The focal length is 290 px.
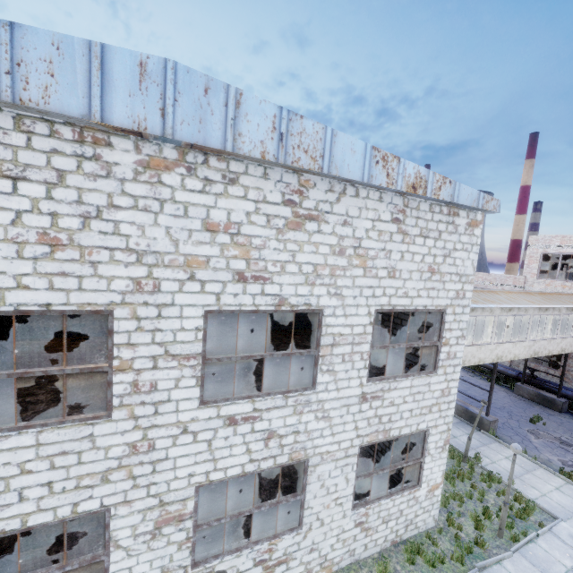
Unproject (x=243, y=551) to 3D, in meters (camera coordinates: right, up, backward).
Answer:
(-1.05, -6.58, -7.10)

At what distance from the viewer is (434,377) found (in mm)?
9164

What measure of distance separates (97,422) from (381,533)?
9.25m

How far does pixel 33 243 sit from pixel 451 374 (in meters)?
11.3

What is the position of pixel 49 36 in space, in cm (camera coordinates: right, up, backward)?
(-346, 366, -419)

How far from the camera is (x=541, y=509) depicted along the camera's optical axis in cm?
1134

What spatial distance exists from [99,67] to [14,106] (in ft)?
4.49

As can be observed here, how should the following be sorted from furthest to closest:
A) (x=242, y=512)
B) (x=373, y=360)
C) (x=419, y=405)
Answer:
(x=373, y=360) > (x=419, y=405) > (x=242, y=512)

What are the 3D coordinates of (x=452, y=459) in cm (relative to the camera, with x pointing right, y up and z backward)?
(805, -839, -1388)

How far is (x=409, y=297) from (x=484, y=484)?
34.6 feet

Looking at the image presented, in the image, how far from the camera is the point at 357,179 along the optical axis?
6.66 metres

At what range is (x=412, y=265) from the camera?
8.12m

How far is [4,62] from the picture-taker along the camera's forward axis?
403cm

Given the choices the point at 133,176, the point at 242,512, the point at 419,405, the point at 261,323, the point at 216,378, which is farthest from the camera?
the point at 261,323

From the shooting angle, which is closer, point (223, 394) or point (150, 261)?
point (150, 261)

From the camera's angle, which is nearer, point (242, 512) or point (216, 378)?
point (242, 512)

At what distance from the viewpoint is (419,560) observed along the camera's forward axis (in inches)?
354

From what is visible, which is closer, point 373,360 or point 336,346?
point 336,346

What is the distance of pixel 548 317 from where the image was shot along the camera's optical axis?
22938mm

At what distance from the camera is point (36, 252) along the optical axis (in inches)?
185

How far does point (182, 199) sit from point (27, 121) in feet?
8.00

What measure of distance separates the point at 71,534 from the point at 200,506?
369cm

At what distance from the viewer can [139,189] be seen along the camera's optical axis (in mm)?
5164
